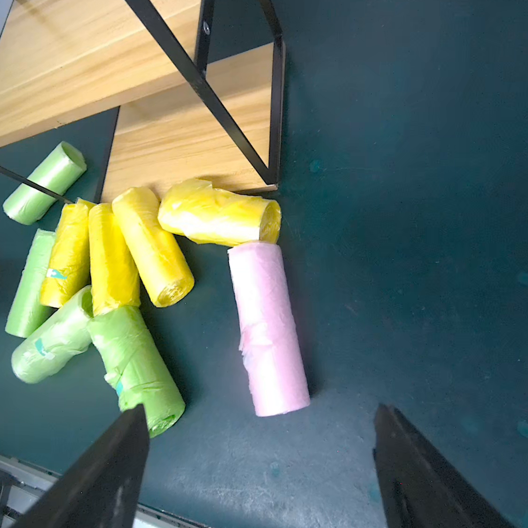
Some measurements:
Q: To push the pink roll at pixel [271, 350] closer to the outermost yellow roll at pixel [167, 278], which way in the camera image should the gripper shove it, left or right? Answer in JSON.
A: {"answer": "left"}
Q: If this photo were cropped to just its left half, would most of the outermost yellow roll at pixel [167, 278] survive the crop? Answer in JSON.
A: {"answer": "yes"}
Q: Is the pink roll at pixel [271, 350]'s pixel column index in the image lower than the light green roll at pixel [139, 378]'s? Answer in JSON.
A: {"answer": "no"}
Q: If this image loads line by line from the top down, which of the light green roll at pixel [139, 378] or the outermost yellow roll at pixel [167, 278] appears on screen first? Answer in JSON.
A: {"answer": "the outermost yellow roll"}
